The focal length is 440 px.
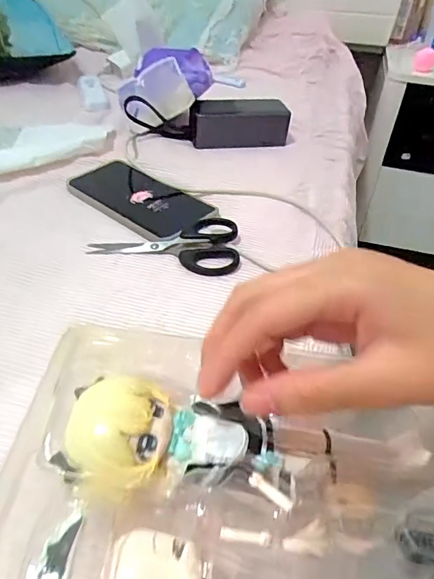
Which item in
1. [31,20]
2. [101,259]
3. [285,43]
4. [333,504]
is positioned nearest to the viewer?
[333,504]

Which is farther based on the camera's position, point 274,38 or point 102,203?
point 274,38

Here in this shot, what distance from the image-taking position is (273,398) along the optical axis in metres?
0.171

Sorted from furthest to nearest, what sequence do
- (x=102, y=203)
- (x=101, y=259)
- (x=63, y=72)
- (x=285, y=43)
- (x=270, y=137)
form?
(x=285, y=43)
(x=63, y=72)
(x=270, y=137)
(x=102, y=203)
(x=101, y=259)

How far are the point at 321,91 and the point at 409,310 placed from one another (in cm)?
74.3

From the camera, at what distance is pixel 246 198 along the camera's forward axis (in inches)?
18.27

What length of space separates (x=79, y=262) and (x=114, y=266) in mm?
34

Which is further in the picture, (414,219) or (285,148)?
(414,219)

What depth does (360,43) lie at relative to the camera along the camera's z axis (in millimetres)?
1065

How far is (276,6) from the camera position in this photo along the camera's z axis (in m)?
1.036

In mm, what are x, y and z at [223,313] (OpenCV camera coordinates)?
(3, 11, 193)

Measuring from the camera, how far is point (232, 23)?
949 millimetres

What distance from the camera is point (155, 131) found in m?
0.585

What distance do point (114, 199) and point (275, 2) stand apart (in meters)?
0.863

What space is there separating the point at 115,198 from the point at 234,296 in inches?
11.85

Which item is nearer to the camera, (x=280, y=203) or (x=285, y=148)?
(x=280, y=203)

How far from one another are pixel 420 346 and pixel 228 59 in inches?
31.96

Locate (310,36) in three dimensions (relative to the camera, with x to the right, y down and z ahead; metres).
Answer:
(0.195, -0.530, 0.914)

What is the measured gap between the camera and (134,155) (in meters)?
0.537

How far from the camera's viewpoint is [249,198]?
464mm

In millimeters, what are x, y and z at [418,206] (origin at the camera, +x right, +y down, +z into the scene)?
(482, -198, 1040)

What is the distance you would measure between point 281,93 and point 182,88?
27.8cm

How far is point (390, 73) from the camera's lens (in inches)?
35.24
